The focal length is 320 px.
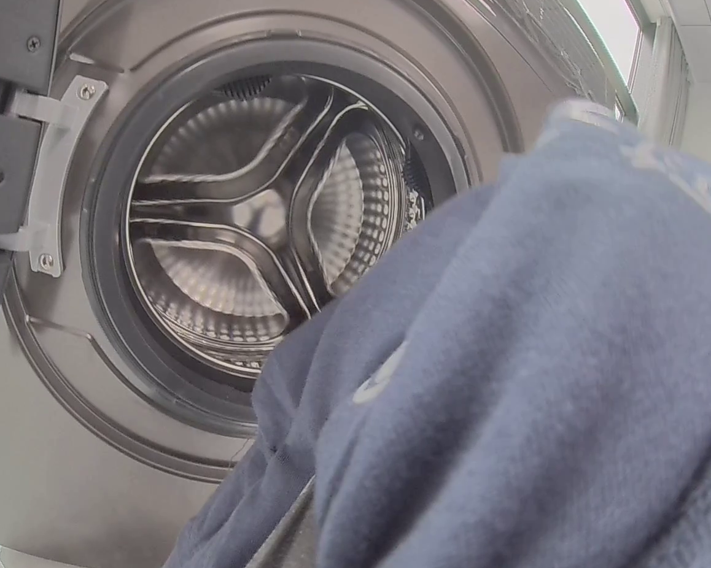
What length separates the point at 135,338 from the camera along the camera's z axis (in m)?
0.204

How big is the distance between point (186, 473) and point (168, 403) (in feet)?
0.261

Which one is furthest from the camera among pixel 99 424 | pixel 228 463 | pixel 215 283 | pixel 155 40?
pixel 215 283

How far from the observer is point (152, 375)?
0.215 meters

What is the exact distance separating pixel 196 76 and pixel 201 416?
25.4cm

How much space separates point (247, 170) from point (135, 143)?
29.2 cm

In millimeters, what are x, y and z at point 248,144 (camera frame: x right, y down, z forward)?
(-160, -211, 446)

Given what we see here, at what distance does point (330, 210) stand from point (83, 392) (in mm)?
436

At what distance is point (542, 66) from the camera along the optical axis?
0.830ft

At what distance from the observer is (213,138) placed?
43.0 cm

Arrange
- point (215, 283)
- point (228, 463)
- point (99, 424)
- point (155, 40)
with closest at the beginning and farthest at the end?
point (155, 40), point (99, 424), point (228, 463), point (215, 283)

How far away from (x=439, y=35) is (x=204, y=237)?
0.407 m

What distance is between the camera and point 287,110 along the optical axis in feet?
1.504

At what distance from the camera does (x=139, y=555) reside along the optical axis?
249 mm

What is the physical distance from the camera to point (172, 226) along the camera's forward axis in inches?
17.38

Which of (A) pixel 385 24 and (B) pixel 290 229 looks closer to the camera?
(A) pixel 385 24

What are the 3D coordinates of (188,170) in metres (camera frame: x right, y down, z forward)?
(-0.245, -0.171, 0.428)

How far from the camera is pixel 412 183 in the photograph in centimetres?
31.5

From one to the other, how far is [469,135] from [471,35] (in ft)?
0.289

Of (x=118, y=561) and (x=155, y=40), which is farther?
(x=118, y=561)

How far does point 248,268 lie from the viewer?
0.511 meters

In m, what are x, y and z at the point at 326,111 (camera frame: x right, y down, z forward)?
(-0.045, -0.275, 0.473)

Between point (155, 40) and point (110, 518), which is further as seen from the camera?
point (110, 518)
